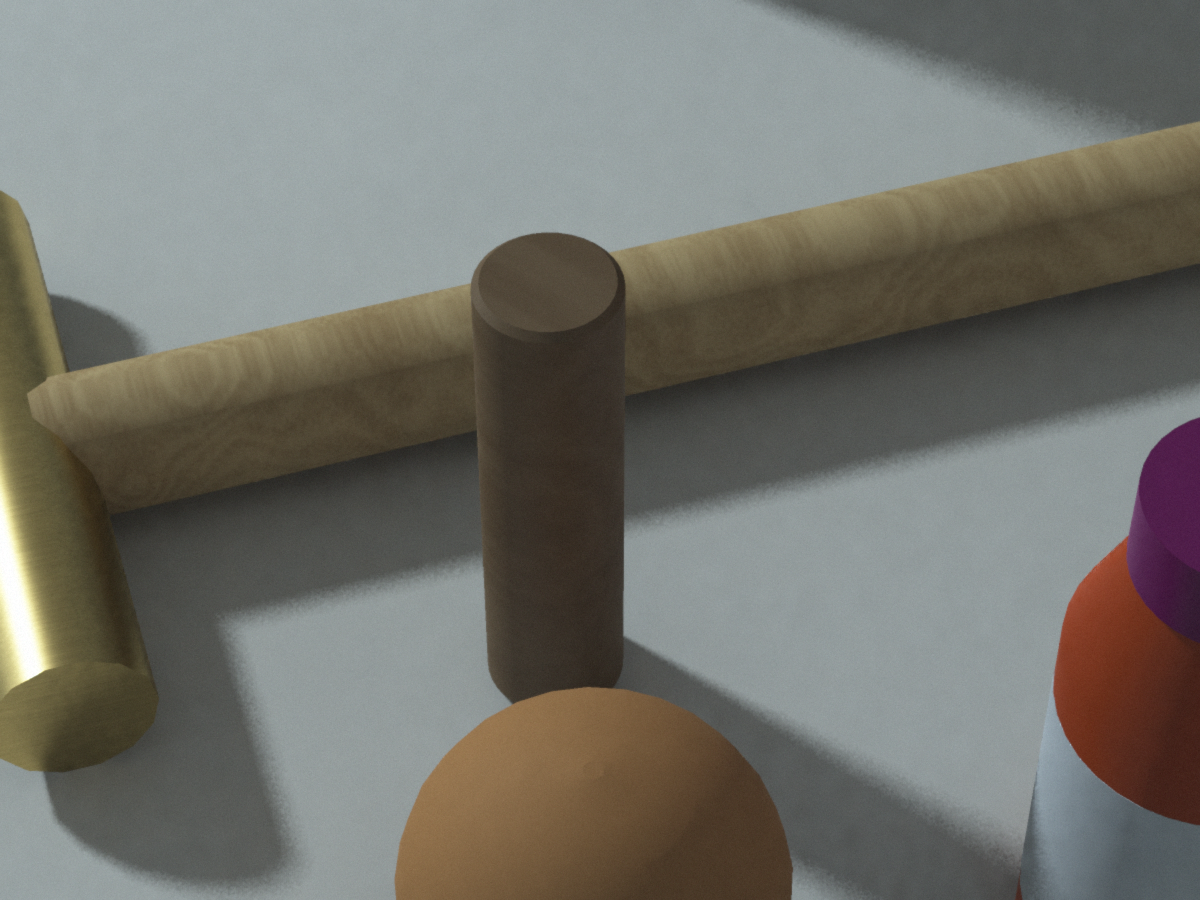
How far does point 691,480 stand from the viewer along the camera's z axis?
545 millimetres

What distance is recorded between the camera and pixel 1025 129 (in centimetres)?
60.3

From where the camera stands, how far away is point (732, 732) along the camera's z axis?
510 mm

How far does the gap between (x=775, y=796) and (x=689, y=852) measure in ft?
0.231

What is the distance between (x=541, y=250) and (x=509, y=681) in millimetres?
84

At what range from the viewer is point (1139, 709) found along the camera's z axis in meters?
0.417

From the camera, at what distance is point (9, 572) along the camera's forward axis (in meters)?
0.499

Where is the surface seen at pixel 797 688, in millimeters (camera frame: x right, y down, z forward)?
(32, 38, 516)

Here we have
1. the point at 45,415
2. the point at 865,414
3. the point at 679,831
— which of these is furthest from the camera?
the point at 865,414

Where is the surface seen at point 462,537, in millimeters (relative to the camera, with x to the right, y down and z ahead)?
(-23, 15, 537)

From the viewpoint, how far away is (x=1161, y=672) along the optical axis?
0.413 metres

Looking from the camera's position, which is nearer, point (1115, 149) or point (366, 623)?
point (366, 623)

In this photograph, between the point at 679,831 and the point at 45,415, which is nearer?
the point at 679,831

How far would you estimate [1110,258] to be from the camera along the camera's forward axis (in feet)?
1.834

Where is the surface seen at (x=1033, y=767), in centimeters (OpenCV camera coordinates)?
(6.8, 5.0, 50.6)

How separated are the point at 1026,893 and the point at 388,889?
0.097m

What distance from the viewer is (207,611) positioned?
20.74 inches

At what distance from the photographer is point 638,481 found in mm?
545

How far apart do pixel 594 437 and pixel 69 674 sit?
0.091 m

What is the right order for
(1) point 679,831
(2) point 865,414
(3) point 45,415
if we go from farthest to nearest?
(2) point 865,414 > (3) point 45,415 > (1) point 679,831

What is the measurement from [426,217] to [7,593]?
127mm

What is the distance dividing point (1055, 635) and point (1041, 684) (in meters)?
0.011
